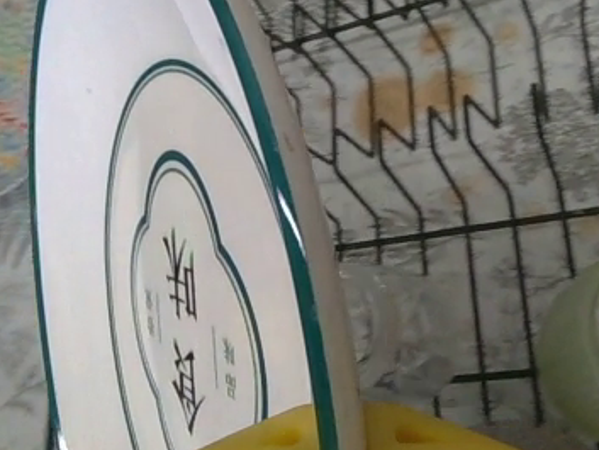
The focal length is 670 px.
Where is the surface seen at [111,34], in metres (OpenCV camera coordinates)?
(-0.047, -0.048, 0.167)

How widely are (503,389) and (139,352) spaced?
0.215 meters

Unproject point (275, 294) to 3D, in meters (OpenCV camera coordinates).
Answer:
(-0.004, 0.012, 0.121)

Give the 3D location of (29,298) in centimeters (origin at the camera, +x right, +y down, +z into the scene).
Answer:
(-21.3, 5.7, 54.1)

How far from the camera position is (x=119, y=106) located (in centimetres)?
18.1

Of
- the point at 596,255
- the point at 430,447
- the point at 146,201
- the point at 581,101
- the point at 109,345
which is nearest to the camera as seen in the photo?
the point at 430,447

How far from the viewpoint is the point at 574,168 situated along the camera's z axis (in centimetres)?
35.7

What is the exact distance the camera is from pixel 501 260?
365 mm

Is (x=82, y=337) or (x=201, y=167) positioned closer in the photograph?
(x=201, y=167)

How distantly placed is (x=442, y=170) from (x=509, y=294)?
8.4cm

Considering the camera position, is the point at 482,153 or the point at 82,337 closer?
the point at 82,337

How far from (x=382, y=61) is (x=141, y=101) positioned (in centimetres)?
29.1

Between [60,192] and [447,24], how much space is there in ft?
0.940

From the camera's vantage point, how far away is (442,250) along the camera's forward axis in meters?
0.383

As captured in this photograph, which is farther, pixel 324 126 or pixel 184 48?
pixel 324 126

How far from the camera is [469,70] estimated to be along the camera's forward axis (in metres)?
0.401

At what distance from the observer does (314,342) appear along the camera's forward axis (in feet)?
0.235

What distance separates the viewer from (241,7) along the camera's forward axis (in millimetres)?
80

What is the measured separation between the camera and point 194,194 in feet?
0.498

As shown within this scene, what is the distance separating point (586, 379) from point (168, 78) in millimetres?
158

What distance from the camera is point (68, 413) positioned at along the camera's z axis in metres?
0.231

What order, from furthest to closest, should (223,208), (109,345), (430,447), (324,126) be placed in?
1. (324,126)
2. (109,345)
3. (223,208)
4. (430,447)

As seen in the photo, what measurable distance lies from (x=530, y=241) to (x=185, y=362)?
0.811 feet
